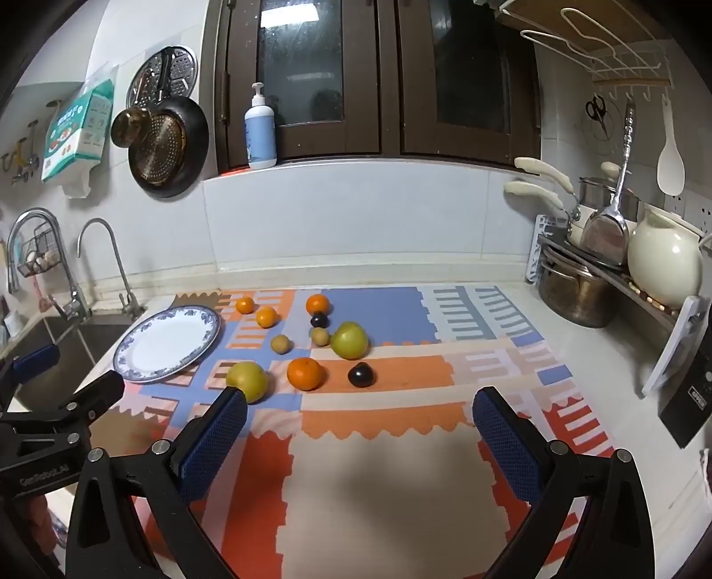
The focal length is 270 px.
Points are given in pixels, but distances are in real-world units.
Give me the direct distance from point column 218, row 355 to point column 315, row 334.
About 151 millimetres
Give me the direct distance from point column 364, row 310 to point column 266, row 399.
About 231 millimetres
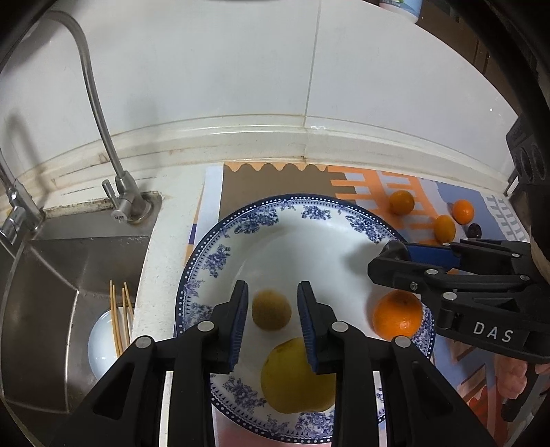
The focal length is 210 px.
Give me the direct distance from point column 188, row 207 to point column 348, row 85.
About 246 millimetres
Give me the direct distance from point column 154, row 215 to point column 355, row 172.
About 262 millimetres
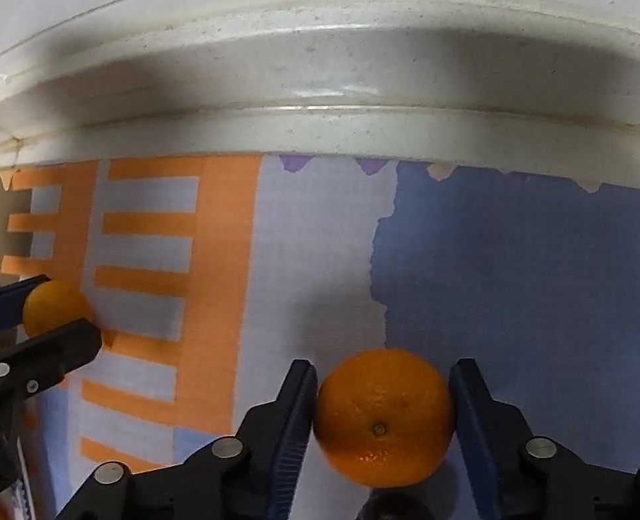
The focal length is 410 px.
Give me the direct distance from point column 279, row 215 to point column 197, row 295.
About 42 millimetres
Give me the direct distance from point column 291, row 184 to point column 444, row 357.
About 80 millimetres
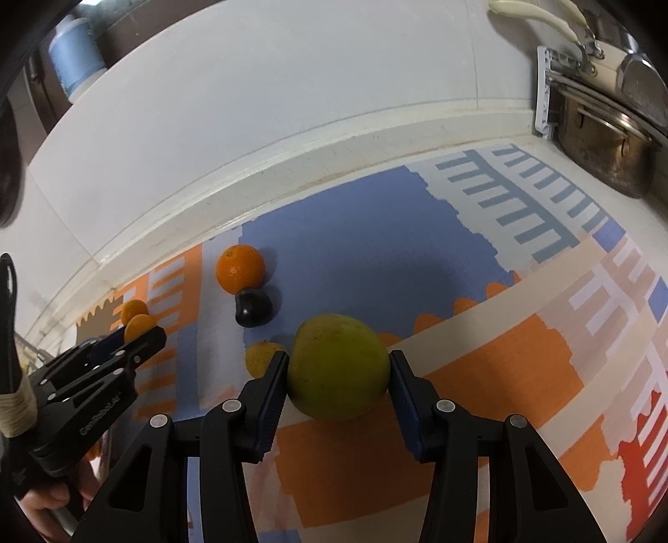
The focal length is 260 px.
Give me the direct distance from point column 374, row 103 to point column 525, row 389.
About 298 millimetres
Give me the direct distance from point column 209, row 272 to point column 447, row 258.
About 209 millimetres
